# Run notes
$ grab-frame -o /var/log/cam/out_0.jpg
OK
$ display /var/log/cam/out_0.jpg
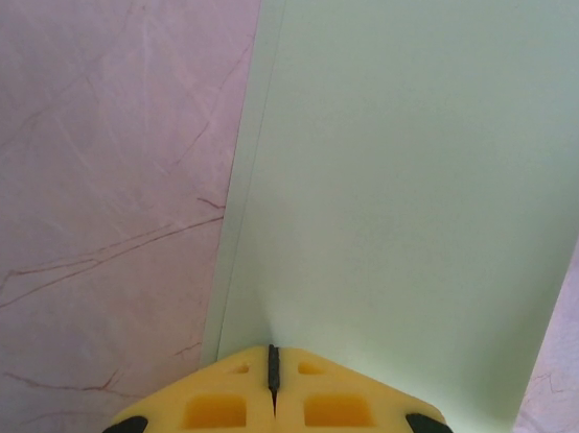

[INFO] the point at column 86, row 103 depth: 6.1 centimetres
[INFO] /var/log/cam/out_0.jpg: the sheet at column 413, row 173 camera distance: 10.3 centimetres
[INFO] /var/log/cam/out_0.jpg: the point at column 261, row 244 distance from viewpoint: 8.5 centimetres
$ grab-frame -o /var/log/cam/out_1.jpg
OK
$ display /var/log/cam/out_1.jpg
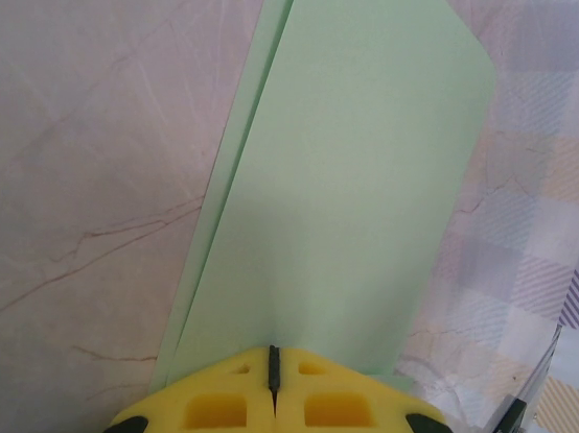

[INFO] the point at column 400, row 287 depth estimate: 13.9 centimetres
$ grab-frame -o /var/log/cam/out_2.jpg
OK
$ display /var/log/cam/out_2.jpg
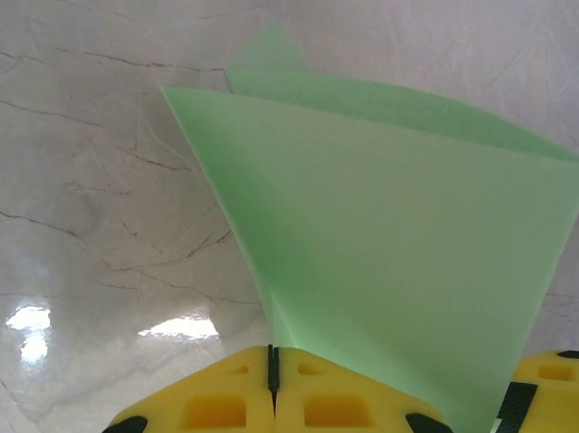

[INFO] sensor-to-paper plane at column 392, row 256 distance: 12.9 centimetres
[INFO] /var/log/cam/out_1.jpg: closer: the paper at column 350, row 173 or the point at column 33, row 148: The point at column 33, row 148
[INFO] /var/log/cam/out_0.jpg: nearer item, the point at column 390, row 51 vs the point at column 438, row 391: The point at column 390, row 51
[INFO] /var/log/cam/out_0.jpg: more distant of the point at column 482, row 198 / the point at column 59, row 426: The point at column 482, row 198
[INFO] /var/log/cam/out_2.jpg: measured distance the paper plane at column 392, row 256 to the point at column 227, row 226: 5.3 centimetres
